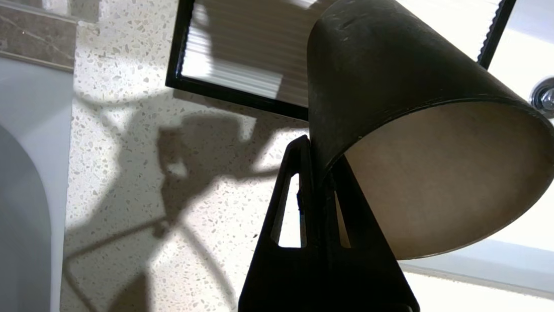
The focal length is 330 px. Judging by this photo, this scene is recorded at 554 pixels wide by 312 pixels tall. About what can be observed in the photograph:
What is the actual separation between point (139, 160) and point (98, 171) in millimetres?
42

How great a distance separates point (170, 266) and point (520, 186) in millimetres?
321

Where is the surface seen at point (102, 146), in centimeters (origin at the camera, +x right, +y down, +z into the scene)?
(-16.4, -0.9, 30.6)

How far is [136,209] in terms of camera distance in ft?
1.06

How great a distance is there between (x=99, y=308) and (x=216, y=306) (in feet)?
0.42

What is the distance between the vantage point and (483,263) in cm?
35.1

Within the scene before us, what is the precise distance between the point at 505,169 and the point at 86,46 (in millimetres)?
316

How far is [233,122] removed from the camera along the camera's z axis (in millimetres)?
303

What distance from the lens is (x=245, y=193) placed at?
12.66 inches

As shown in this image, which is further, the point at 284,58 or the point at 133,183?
the point at 133,183

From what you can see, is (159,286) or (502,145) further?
(159,286)

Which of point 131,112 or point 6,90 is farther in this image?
point 6,90

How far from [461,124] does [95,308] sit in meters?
0.40

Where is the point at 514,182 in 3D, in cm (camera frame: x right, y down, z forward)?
(9.2, 1.0, 12.2)

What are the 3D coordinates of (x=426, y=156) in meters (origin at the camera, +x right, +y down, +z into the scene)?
(0.073, 0.000, 0.157)

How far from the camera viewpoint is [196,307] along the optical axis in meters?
0.35

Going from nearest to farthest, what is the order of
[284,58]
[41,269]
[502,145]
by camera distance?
[502,145] → [284,58] → [41,269]

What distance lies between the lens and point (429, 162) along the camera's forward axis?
15.5cm

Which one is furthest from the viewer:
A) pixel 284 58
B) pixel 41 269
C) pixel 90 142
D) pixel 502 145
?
pixel 41 269

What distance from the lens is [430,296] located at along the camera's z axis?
356 millimetres

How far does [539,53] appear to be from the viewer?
0.31 metres

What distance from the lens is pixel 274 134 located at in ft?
1.01

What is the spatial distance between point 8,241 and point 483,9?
0.69 m
